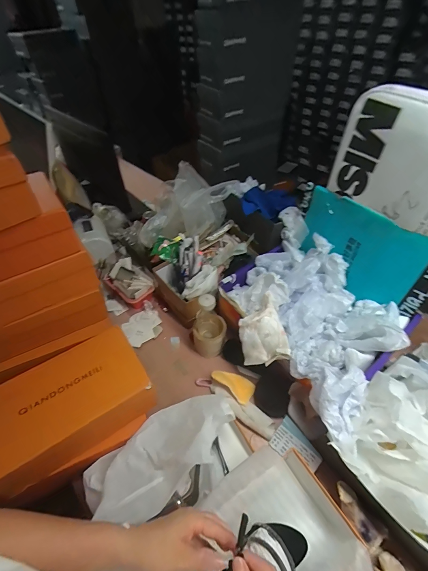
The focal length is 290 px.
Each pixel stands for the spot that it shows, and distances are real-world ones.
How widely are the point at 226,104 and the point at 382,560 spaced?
1.242 metres

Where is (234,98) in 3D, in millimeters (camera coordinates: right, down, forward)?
(70, -649, 992)

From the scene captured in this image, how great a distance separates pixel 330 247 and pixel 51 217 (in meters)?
0.624

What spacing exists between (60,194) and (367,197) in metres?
0.940

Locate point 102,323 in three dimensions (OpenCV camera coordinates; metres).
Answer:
(-0.256, 0.087, 0.658)

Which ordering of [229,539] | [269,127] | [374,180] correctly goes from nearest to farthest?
1. [229,539]
2. [374,180]
3. [269,127]

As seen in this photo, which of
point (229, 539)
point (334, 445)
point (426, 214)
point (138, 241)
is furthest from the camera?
point (138, 241)

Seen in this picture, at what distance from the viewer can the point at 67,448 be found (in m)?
0.492

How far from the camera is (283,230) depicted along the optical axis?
85.0 cm

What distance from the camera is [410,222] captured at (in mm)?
572

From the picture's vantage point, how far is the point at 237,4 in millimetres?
827

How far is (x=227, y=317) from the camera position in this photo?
2.735 feet

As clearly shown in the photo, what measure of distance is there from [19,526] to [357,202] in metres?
0.793

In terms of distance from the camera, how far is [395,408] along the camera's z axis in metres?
0.492

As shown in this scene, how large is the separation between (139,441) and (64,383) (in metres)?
0.178

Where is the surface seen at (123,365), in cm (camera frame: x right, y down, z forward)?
(-17.6, 15.6, 55.5)

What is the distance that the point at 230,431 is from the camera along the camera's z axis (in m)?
0.597

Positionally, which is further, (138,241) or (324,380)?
(138,241)

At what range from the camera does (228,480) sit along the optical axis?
505 mm

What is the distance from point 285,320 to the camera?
0.712 m

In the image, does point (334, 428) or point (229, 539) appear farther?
point (334, 428)

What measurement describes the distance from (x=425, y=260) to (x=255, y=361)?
1.371ft

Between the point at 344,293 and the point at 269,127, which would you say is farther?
the point at 269,127
